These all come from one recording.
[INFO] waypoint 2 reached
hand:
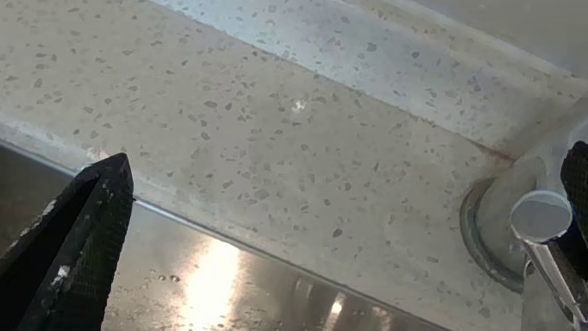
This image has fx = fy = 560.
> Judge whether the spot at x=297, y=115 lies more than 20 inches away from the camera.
nope
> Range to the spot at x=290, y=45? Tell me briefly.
Estimated at 9.9 inches.
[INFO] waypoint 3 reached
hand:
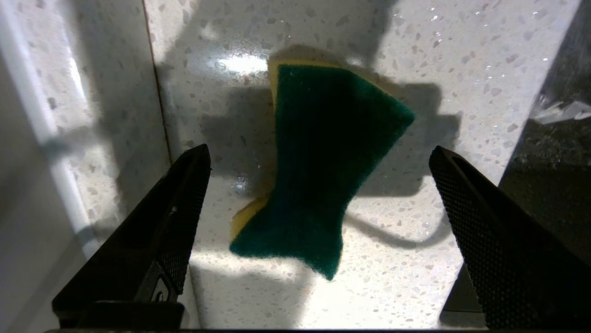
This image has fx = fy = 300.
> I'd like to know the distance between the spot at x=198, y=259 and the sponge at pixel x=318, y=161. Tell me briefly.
Around 3.5 inches, point to point.
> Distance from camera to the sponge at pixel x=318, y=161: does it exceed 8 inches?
nope
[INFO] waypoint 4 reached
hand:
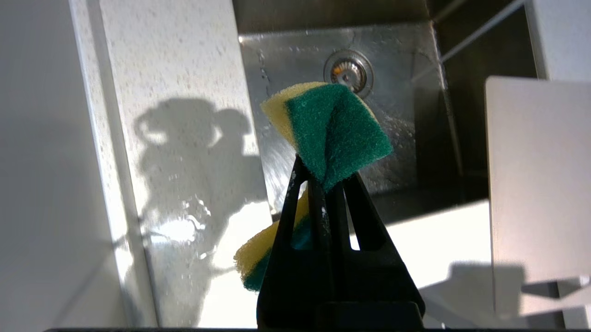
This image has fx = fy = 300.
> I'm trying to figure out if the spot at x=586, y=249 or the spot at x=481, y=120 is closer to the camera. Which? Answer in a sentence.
Pretty sure it's the spot at x=586, y=249.
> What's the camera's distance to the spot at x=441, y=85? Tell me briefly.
Somewhere near 27.4 inches.
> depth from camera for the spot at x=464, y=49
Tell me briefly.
24.5 inches or so.
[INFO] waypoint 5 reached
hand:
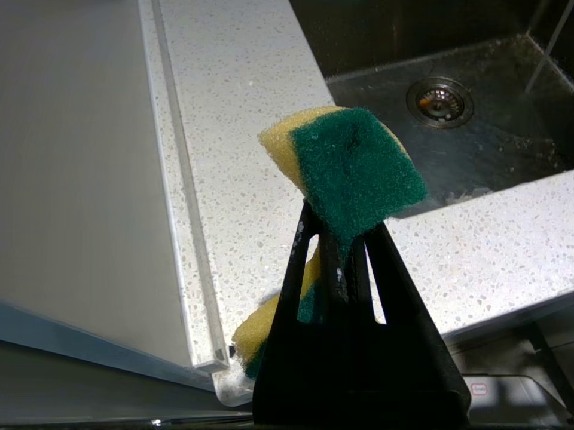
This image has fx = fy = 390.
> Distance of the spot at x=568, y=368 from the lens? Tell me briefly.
Approximately 35.7 inches.
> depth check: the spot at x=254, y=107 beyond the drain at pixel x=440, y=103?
nope
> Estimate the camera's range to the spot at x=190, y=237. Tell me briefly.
Close to 11.2 inches.
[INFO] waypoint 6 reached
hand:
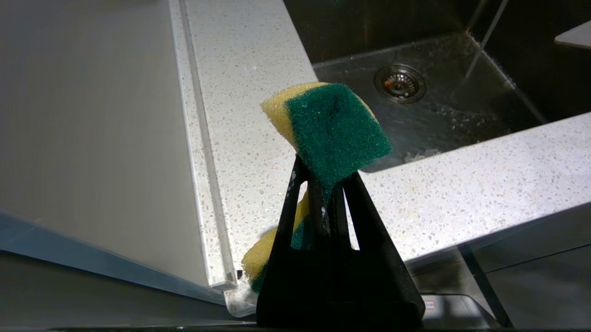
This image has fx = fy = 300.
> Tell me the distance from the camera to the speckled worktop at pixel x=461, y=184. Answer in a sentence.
Its depth is about 12.6 inches.
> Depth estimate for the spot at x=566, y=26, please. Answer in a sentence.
That's 20.7 inches.
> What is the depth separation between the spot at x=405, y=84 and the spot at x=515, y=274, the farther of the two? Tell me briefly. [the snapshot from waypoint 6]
Around 5.7 inches deeper.
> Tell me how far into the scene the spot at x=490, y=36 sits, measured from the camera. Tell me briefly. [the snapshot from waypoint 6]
About 26.7 inches.
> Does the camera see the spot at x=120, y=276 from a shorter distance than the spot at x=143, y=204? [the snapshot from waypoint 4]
yep
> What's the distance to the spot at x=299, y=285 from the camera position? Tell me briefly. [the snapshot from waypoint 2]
Roughly 8.6 inches.
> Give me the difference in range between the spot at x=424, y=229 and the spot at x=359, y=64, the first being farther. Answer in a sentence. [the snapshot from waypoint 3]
My estimate is 1.5 inches.
